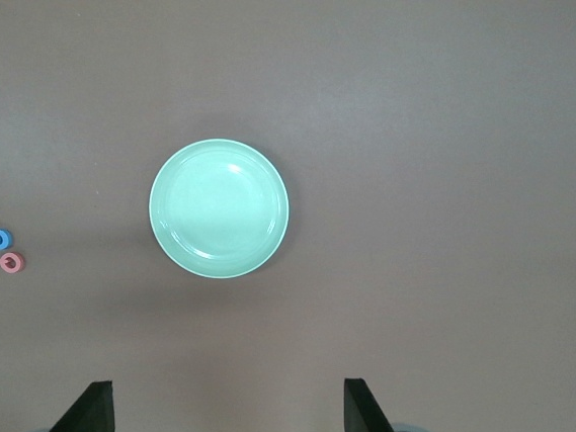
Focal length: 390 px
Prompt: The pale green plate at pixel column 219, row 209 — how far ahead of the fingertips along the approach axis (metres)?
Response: 0.421

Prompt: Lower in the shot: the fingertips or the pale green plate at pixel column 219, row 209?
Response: the fingertips

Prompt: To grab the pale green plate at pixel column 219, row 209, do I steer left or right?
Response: left

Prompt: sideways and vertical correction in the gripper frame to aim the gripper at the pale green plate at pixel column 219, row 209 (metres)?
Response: 0.037 to the left, 0.062 up

